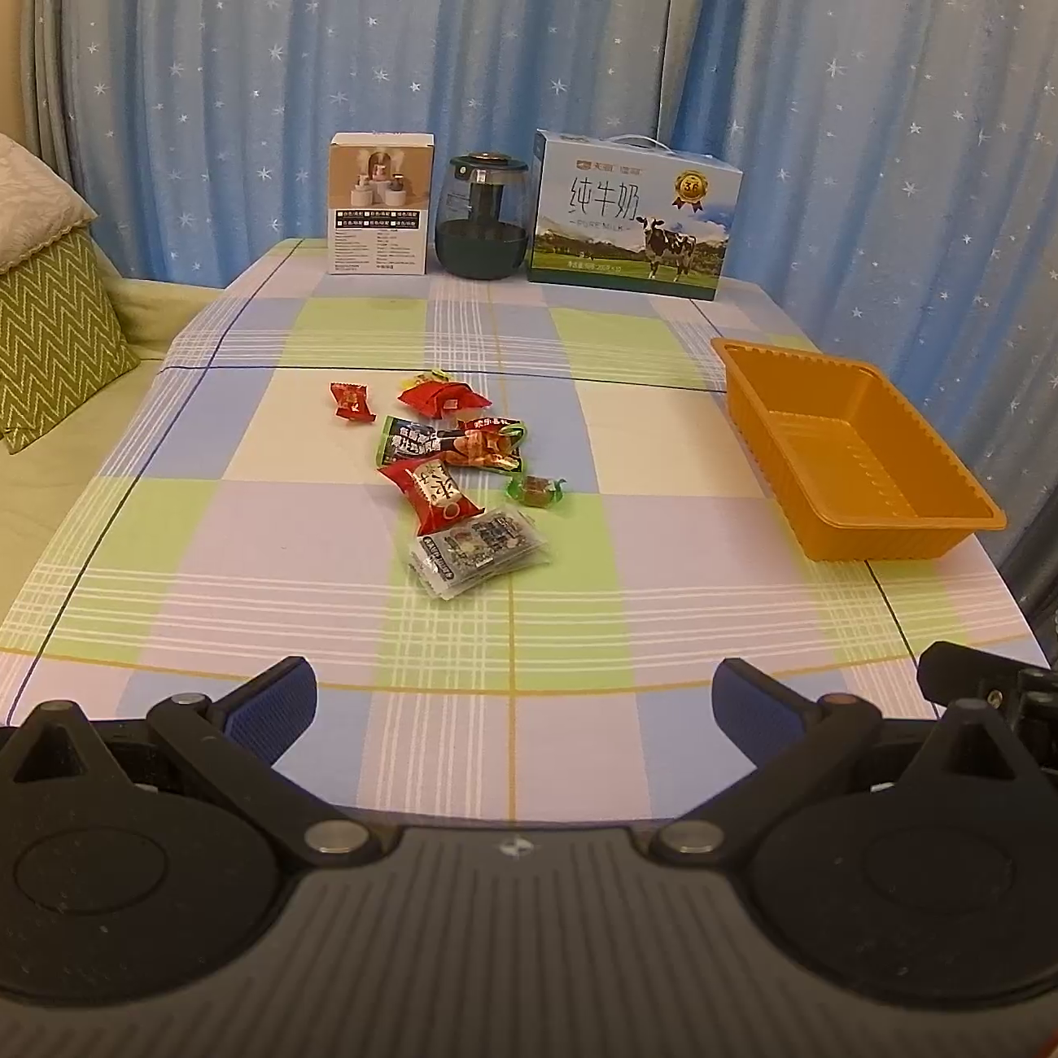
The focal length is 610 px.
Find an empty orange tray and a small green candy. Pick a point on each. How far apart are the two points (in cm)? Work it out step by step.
Empty orange tray: pixel (930, 488), depth ≈ 47.8 cm
Small green candy: pixel (535, 491), depth ≈ 44.1 cm
Gap across the image ≈ 37.7 cm
Depth gap = 47.8 - 44.1 = 3.7 cm
Total distance = √(gap across the image² + depth gap²) = √(37.7² + 3.7²) = 37.9 cm
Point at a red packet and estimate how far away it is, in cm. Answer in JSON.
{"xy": [431, 492], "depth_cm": 40.4}
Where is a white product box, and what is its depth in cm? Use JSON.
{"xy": [381, 203], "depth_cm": 69.9}
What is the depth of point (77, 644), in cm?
30.6
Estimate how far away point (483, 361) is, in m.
0.601
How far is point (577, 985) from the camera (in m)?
0.040
